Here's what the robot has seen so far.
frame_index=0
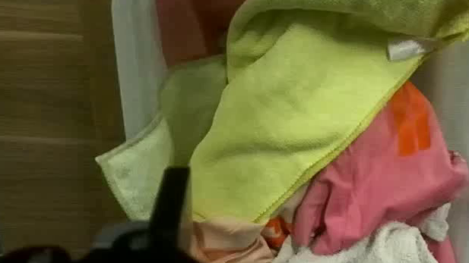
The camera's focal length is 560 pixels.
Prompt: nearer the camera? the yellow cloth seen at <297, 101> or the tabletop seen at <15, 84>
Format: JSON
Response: {"value": "yellow cloth"}

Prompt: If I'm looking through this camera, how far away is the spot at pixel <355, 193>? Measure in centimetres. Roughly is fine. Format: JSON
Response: {"value_cm": 42}

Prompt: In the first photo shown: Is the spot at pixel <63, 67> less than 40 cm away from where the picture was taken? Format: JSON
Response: {"value": false}

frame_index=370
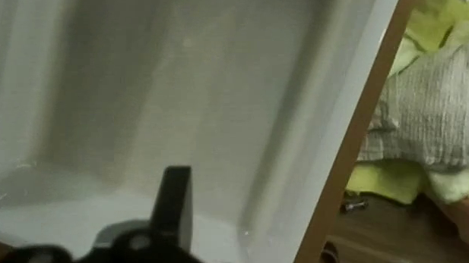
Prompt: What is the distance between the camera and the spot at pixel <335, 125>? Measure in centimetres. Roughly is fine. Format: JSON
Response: {"value_cm": 39}

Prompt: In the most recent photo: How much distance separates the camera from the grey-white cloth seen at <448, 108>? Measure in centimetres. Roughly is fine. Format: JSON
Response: {"value_cm": 65}

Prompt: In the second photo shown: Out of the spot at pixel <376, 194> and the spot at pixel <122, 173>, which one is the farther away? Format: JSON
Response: {"value": "spot at pixel <376, 194>"}

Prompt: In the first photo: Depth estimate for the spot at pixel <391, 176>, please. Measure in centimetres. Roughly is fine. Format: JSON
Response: {"value_cm": 41}

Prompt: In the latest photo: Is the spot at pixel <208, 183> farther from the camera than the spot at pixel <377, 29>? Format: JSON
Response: {"value": true}

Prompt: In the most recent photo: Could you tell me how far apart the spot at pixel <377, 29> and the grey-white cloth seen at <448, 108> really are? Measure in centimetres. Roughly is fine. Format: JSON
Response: {"value_cm": 34}

